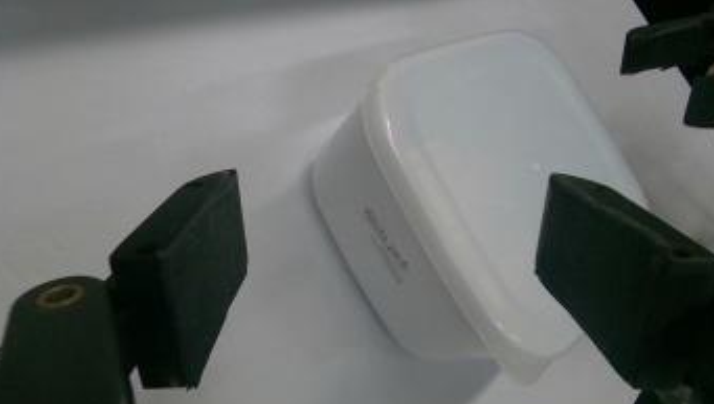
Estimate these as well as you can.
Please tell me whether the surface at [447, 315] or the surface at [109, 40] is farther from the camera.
The surface at [109, 40]
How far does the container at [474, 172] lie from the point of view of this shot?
5.9 inches
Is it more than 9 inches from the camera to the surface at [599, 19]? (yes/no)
Yes
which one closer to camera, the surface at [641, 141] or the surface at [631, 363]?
The surface at [631, 363]
